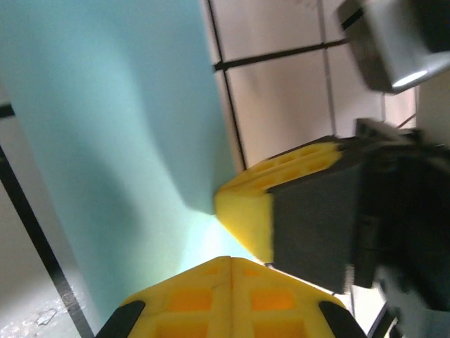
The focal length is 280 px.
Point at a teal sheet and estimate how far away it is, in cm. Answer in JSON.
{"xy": [108, 80], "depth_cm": 10.4}
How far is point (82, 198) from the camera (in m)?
0.10
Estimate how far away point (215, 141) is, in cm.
14.0
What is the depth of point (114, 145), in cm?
10.8
